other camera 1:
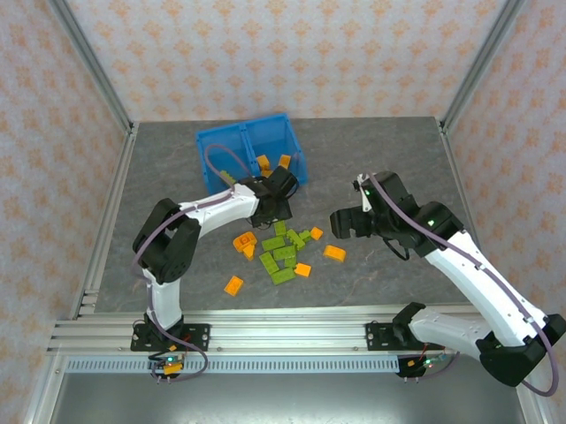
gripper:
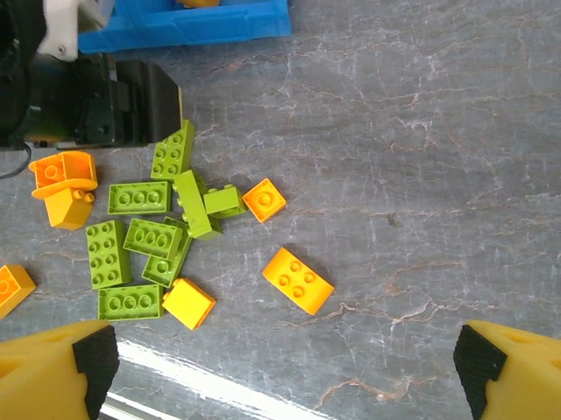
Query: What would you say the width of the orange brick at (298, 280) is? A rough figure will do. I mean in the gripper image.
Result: Close to 3 centimetres.
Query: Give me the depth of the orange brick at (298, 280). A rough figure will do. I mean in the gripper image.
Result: Roughly 31 centimetres from the viewpoint.
